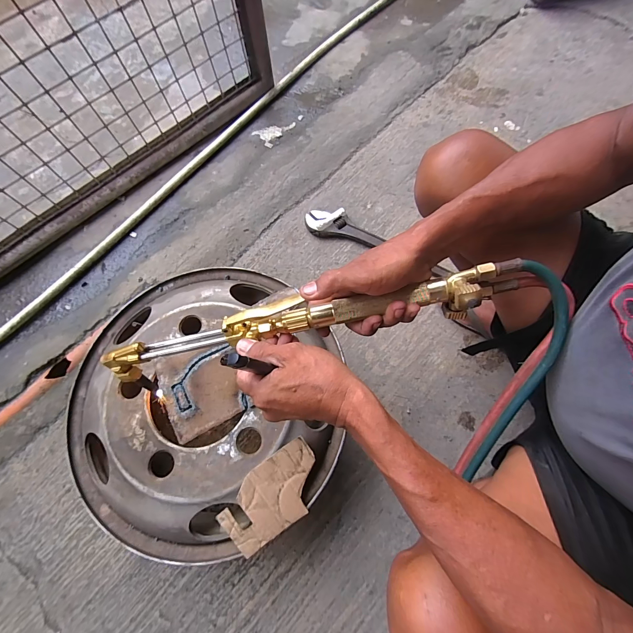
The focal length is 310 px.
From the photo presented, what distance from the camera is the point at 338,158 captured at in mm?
855

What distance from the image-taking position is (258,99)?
0.923 m

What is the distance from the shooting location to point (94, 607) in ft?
1.798

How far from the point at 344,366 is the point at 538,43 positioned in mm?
1365

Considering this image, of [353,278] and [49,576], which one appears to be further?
[49,576]

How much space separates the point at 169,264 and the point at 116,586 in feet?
2.070

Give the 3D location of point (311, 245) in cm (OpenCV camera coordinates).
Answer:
(-1.2, -17.4, 76.3)

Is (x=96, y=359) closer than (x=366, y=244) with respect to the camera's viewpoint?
Yes

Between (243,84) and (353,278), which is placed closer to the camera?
(353,278)

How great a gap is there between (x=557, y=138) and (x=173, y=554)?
2.211ft

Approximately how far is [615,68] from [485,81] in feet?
1.373

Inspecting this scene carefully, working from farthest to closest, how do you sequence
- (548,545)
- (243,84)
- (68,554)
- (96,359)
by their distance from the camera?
(243,84)
(68,554)
(96,359)
(548,545)

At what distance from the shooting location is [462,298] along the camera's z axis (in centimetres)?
30.0

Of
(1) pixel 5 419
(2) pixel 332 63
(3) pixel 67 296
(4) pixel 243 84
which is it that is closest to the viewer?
(1) pixel 5 419

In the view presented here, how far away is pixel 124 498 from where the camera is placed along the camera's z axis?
1.408 ft

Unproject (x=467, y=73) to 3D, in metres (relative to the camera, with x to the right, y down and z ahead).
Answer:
(0.471, -0.760, 0.976)

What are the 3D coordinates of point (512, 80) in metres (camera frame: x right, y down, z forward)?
(0.598, -0.718, 0.952)

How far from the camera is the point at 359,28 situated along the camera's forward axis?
3.402 feet

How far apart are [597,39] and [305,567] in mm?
1710

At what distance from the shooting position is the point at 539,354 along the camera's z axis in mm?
353

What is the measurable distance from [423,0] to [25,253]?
1503mm

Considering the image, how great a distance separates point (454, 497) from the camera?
0.245 m

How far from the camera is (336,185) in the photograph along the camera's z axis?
2.711ft
